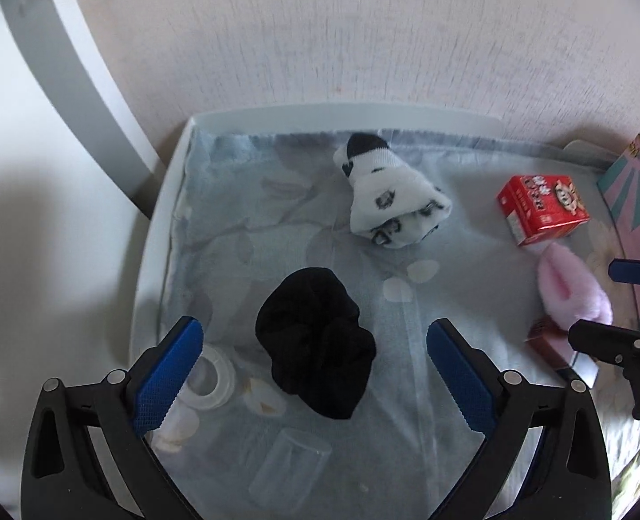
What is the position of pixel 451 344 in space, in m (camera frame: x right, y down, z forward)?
(0.049, 0.031, 0.089)

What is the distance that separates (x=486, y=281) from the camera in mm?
171

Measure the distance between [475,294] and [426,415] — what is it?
88mm

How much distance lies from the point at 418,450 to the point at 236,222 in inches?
7.78

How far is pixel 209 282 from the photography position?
17.2 centimetres

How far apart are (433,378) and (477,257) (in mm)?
93

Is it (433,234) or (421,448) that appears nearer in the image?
(421,448)

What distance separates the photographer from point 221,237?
18.4 centimetres

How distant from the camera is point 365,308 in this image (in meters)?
0.166

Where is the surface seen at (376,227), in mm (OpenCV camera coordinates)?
(36, -21, 172)

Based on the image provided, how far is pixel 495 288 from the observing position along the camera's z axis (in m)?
0.169

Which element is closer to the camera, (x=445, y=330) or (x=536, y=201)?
(x=445, y=330)

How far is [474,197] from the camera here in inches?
7.74

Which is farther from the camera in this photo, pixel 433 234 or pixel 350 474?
pixel 433 234

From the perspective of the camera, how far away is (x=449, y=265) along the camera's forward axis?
0.175 m

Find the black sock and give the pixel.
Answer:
(316, 342)

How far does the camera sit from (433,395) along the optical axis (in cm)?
14.5

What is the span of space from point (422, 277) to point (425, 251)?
19 mm
